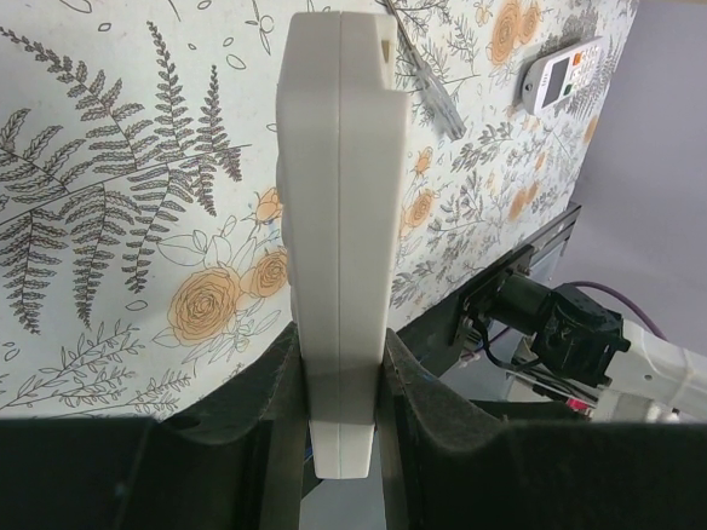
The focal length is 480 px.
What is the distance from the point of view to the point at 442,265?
43.0 cm

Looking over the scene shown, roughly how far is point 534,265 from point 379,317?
0.660 metres

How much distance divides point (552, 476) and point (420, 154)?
306 millimetres

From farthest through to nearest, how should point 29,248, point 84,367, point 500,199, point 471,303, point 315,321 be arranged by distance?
1. point 471,303
2. point 500,199
3. point 84,367
4. point 29,248
5. point 315,321

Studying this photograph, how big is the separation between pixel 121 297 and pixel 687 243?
2.520 feet

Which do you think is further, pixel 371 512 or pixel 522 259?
pixel 522 259

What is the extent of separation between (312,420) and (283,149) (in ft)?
0.273

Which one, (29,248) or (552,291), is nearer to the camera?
(29,248)

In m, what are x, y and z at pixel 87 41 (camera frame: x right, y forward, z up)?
(-0.081, 0.143, 0.068)

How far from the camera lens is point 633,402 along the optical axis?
47.8cm

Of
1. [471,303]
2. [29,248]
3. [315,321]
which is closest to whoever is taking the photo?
[315,321]

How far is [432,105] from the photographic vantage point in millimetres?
307

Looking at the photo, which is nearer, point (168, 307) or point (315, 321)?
point (315, 321)

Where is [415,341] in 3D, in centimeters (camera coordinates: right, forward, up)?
(6.0, 45.9, -7.4)

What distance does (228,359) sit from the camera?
252 millimetres

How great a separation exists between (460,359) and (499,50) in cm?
37.5

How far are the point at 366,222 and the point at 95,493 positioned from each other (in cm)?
5.1

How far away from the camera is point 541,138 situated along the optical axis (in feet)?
1.665

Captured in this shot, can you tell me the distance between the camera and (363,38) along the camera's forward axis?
0.237 ft

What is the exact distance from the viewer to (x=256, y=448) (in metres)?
0.062

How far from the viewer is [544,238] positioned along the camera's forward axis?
2.252 ft

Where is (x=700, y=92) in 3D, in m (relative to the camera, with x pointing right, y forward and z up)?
(0.449, 0.620, 0.223)

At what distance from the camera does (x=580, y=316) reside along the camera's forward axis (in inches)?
19.56
